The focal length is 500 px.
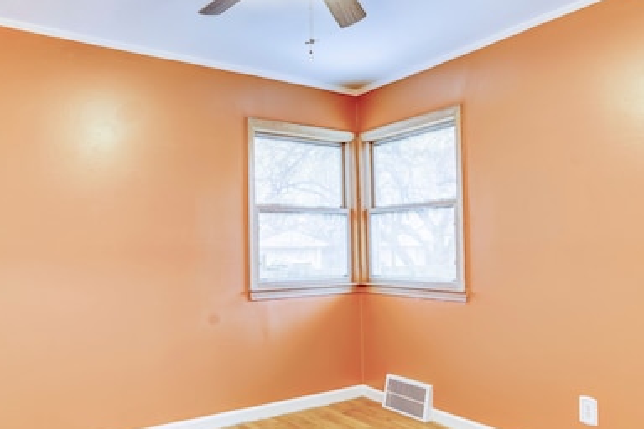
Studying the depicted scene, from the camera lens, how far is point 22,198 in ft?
8.96

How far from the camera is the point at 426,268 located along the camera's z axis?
148 inches

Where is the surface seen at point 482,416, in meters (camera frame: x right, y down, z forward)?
(1.02, 1.32, 3.26)

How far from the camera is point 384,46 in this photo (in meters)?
3.45

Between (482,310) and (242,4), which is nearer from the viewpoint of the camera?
(242,4)

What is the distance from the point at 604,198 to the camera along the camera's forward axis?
2.79m

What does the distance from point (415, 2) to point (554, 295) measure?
70.9 inches

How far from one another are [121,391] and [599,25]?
134 inches

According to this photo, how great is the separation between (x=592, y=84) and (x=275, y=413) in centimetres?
286

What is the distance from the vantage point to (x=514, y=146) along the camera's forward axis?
3235 mm

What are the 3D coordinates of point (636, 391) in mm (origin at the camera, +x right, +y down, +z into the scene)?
(1562, 897, 2615)

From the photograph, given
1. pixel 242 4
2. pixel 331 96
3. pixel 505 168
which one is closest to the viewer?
pixel 242 4

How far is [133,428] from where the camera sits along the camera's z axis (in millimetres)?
2993

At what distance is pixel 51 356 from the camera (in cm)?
274

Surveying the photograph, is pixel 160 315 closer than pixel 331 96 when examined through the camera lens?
Yes

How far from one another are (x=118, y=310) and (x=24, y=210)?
80cm

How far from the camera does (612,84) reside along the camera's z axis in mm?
2799

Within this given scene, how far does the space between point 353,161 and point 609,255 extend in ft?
6.80

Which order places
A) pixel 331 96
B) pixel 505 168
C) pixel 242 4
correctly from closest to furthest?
1. pixel 242 4
2. pixel 505 168
3. pixel 331 96

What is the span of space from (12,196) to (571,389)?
3299 millimetres

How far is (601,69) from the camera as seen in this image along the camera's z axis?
2.85 meters

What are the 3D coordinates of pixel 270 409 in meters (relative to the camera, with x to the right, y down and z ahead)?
(-0.38, 1.45, 3.58)

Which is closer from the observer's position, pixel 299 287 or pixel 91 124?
pixel 91 124
